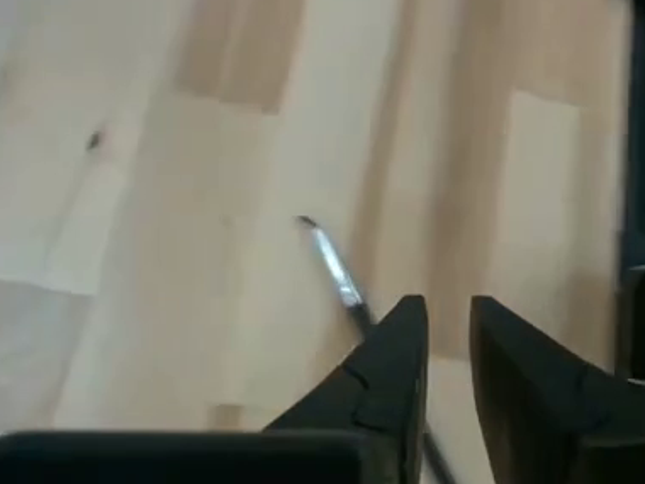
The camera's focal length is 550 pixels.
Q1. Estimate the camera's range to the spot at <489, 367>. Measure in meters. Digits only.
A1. 0.088

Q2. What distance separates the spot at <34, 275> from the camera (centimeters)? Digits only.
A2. 18.2

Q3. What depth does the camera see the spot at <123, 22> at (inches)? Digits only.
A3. 7.9

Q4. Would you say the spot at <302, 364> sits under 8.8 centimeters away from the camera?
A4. no

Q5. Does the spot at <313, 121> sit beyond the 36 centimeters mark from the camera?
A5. no

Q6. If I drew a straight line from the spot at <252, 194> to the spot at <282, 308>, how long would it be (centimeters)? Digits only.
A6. 4.1

